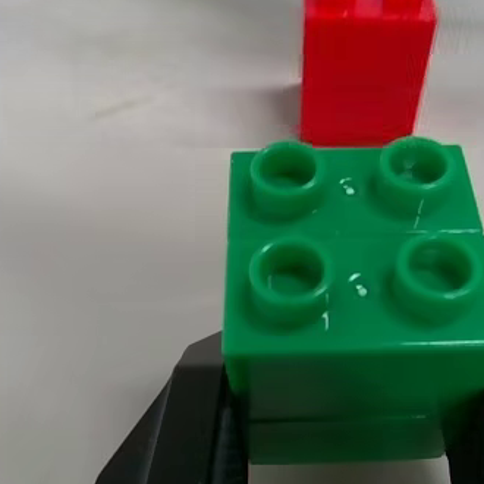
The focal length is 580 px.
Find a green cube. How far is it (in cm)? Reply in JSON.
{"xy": [365, 316], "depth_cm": 6.9}
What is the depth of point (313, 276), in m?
0.07
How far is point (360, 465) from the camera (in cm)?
9.2
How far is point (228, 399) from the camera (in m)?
0.08
